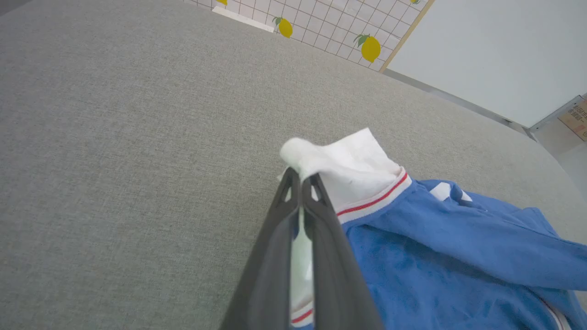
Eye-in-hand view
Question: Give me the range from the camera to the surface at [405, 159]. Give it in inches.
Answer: 11.3 inches.

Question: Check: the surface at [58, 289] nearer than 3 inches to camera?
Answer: Nope.

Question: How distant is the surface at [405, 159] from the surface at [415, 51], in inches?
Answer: 39.6 inches.

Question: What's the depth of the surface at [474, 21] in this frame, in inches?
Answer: 36.1 inches.

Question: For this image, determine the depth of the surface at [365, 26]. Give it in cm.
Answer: 80.3 centimeters.

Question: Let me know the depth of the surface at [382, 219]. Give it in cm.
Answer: 19.5 centimeters.

